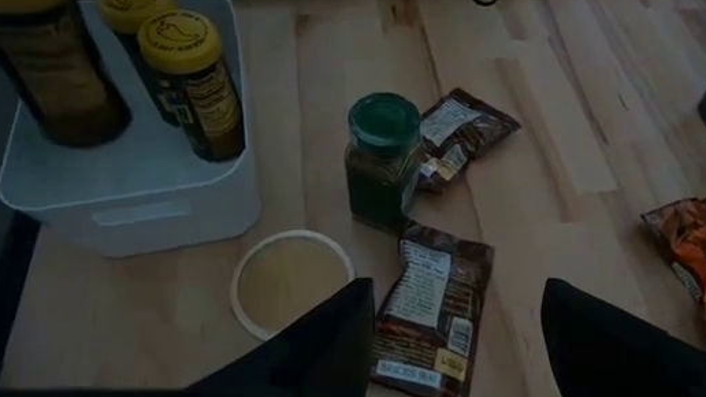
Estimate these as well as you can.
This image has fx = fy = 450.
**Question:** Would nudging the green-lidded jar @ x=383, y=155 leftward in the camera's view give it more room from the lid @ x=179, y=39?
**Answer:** no

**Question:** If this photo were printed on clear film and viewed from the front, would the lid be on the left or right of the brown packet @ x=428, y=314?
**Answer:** left

